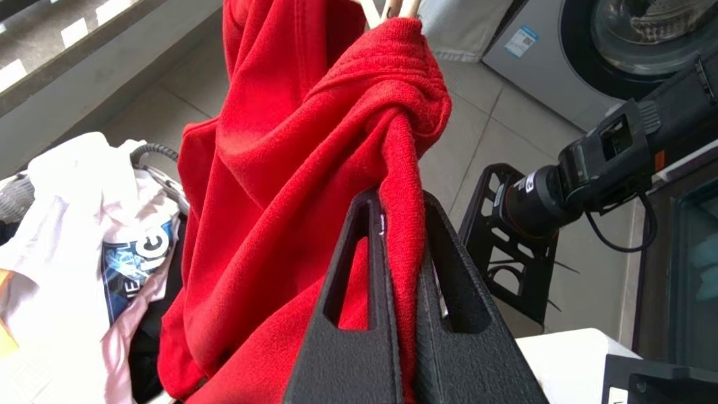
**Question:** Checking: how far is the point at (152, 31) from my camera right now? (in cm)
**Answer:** 98.3

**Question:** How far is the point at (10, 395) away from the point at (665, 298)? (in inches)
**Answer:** 59.2

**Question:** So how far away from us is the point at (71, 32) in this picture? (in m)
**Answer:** 0.796

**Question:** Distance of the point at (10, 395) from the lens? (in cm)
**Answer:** 48.7

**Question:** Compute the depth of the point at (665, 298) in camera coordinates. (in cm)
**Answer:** 125.9

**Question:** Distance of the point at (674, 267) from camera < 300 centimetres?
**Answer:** yes

